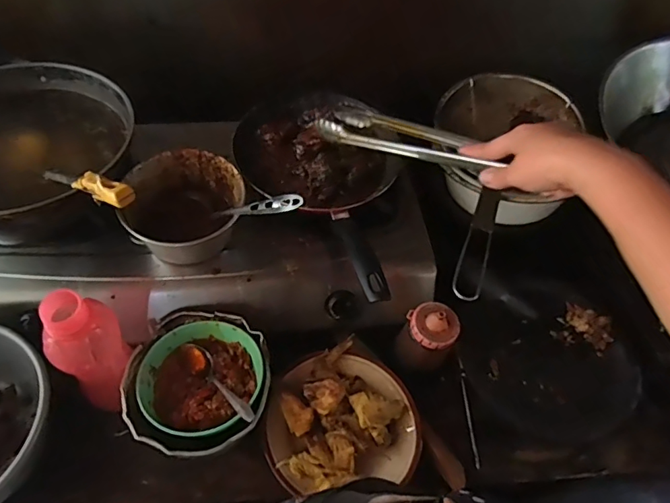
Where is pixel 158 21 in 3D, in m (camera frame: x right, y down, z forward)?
(-0.292, -0.378, 0.792)

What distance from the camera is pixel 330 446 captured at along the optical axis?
643 mm

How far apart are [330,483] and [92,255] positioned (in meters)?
0.442

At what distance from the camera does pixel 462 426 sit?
71.9 centimetres

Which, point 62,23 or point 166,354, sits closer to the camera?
point 166,354

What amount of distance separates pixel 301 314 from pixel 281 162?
234 millimetres

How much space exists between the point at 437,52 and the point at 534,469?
64.3 cm

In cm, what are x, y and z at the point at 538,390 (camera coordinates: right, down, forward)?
(28.4, 19.6, 72.6)

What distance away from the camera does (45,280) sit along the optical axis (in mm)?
665

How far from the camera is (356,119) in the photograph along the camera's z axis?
720 mm

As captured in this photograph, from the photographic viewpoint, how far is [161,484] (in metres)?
0.618

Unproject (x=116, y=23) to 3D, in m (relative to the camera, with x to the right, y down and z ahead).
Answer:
(-0.366, -0.379, 0.795)

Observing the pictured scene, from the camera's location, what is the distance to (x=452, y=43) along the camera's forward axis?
0.837m

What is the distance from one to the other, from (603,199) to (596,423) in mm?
454

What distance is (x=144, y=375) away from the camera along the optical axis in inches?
24.47

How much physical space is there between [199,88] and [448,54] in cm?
42.9

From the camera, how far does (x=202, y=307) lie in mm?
685

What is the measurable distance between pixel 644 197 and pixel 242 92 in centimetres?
63.2

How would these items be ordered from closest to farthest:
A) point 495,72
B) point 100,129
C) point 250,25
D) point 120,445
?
1. point 120,445
2. point 100,129
3. point 250,25
4. point 495,72

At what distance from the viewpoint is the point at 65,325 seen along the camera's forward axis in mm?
511

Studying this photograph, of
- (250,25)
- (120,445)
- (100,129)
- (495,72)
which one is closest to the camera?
(120,445)

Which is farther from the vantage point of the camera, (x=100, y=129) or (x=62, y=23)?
(x=62, y=23)

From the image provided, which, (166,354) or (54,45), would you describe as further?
(54,45)
